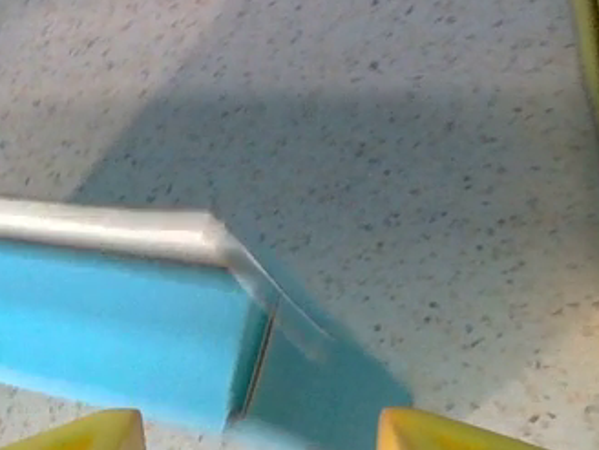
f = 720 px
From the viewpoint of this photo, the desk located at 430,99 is 279 mm away.
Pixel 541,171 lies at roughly 257 mm from the camera.
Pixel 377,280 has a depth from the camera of 265 mm.
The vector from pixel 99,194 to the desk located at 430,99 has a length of 150 mm.
